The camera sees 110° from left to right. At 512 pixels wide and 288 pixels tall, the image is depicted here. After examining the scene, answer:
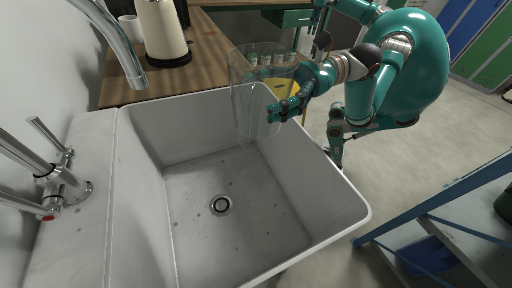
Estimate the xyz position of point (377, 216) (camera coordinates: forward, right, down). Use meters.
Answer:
(1.257, 0.842, 0.503)

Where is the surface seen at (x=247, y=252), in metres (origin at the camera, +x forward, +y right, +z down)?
(0.584, -0.027, 0.350)

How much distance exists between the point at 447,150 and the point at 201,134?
227.5 cm

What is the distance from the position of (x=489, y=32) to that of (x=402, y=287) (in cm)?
338.5

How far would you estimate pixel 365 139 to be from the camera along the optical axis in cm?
175.7

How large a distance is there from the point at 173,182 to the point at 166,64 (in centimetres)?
46.2

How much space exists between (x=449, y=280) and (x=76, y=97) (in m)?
1.78

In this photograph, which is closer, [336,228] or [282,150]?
[336,228]

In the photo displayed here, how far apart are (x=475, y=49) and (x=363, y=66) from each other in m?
3.67

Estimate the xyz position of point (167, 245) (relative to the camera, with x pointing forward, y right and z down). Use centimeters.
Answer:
(55.7, -27.2, 31.2)

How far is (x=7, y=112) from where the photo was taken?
328 mm

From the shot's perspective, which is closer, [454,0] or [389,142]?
[389,142]

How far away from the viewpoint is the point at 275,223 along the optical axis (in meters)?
0.65

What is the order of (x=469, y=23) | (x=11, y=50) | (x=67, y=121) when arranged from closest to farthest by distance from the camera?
(x=11, y=50) < (x=67, y=121) < (x=469, y=23)

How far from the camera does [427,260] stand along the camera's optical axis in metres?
0.82

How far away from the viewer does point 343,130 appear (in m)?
1.19

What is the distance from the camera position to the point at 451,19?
102.06 inches

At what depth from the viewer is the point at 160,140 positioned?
68.0cm

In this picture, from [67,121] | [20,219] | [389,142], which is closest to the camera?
[20,219]

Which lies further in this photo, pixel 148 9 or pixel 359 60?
pixel 148 9

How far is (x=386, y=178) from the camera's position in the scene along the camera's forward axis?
1.47 meters

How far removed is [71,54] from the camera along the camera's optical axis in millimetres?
607

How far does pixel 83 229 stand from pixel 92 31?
0.98 metres
